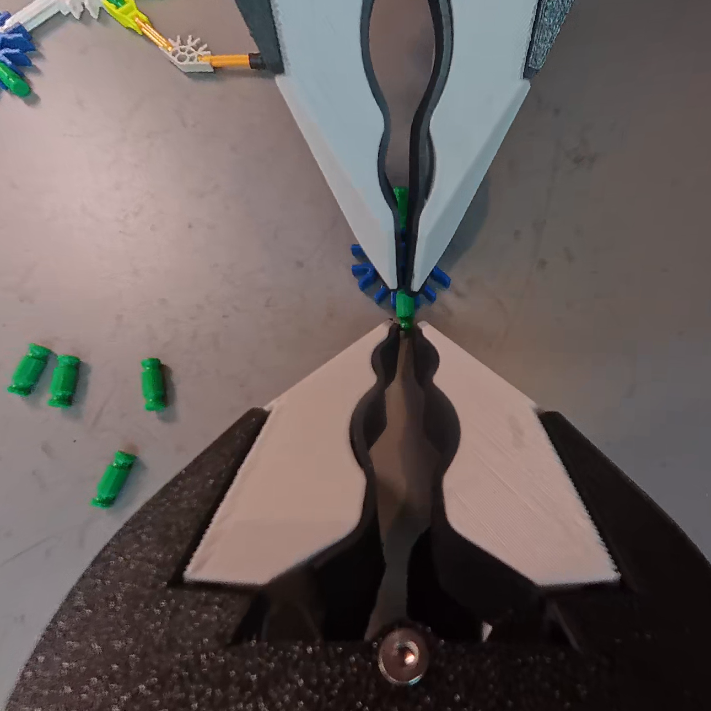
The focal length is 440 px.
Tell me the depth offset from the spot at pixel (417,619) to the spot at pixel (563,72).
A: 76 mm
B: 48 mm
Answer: B
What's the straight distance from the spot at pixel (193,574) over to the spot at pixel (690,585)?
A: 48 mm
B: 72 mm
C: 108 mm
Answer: B
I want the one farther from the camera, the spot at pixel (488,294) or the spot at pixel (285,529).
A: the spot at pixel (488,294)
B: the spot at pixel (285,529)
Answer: A
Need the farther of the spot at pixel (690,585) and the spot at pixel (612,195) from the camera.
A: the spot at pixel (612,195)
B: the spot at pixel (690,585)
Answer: A
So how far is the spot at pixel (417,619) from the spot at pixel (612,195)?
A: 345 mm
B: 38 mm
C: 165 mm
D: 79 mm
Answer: C
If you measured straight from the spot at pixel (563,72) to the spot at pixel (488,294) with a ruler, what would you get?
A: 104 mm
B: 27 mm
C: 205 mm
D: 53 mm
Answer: A
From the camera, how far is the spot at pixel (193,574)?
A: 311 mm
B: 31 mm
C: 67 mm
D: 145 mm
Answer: C
